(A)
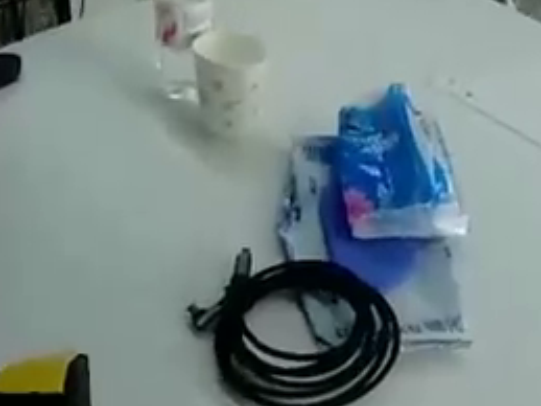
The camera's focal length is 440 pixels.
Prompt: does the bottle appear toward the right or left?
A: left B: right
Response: A

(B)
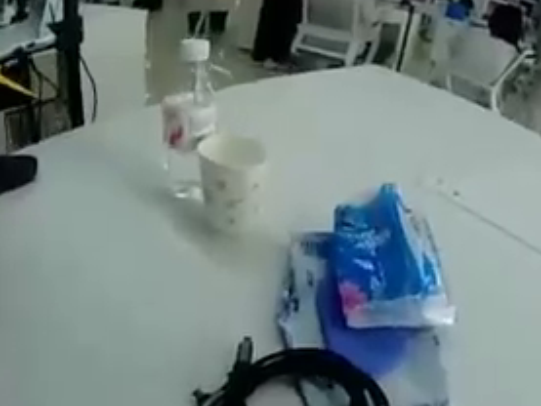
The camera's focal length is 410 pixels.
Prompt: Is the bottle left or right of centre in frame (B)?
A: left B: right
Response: A

